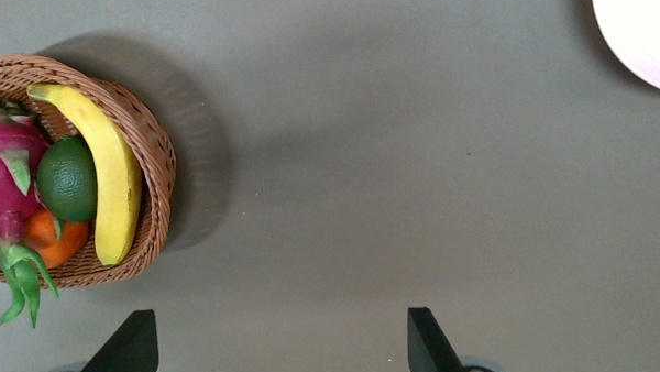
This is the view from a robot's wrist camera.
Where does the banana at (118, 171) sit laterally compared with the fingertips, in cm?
16.9 centimeters left
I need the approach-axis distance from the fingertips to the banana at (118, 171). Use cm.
24.3 centimeters
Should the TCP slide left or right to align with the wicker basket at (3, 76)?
left
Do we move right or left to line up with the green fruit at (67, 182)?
left
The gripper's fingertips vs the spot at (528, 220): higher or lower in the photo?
lower
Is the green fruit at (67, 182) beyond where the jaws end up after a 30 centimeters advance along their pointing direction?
no
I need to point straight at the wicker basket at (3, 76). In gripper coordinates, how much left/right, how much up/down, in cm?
27.0 centimeters left, then 11.1 centimeters up
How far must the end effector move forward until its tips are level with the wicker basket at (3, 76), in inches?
9.5 inches
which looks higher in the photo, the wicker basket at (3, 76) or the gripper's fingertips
the wicker basket at (3, 76)
